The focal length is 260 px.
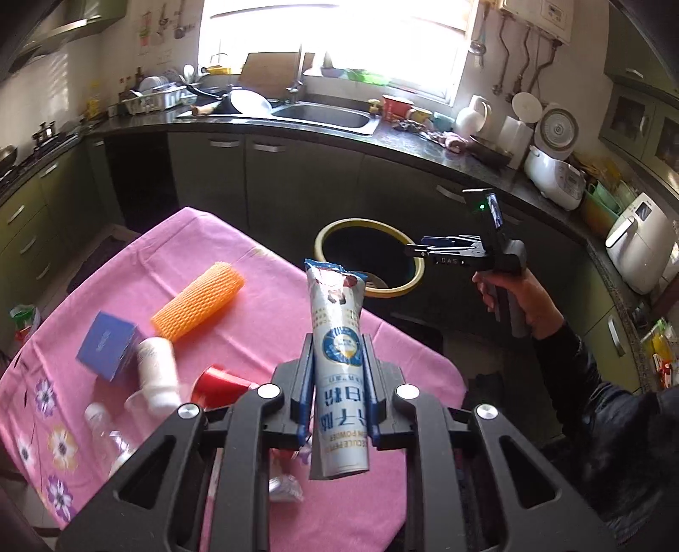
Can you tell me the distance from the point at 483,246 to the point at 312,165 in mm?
637

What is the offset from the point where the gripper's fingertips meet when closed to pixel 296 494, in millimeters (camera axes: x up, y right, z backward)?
(-169, -38, -52)

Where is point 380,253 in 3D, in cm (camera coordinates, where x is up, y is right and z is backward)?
(6.4, 11.3, -65.6)

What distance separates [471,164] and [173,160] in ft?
3.85

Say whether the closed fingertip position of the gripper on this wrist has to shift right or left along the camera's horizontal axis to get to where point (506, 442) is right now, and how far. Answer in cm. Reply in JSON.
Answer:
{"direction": "right", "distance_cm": 4.7}

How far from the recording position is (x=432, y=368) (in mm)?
323

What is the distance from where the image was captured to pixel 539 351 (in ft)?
0.99

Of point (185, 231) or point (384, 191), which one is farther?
point (384, 191)

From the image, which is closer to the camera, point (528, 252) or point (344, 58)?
point (528, 252)

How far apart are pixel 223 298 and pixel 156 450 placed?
0.30m

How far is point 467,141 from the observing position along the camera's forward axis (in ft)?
2.76

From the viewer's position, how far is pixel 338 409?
8.4 cm

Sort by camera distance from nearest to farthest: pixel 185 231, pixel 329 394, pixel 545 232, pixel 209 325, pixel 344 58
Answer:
pixel 329 394 → pixel 209 325 → pixel 185 231 → pixel 545 232 → pixel 344 58

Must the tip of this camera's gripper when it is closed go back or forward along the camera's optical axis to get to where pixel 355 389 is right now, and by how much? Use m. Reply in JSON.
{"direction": "back", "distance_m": 0.040}

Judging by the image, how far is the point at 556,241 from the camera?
67.9 centimetres

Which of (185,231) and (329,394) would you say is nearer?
(329,394)

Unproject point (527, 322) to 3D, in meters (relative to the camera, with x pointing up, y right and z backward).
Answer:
(-0.062, 0.277, -0.301)

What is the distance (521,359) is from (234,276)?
1516 millimetres

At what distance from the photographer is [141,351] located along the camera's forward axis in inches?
8.97

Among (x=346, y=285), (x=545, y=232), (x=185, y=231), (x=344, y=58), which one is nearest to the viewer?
(x=346, y=285)

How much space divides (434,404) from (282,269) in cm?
35.8

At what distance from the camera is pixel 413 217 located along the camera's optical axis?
2.683 feet

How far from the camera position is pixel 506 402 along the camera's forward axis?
0.98 metres

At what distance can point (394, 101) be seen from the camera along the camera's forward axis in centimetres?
91.2

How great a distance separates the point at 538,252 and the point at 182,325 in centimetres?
104.7

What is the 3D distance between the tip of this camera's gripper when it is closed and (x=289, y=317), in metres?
0.23

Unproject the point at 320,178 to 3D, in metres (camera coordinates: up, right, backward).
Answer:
(0.327, -0.051, -0.804)
